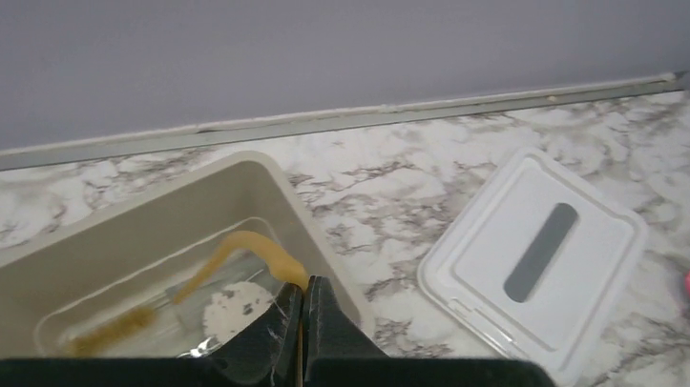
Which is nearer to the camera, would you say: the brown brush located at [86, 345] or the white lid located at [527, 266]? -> The closer one is the brown brush.
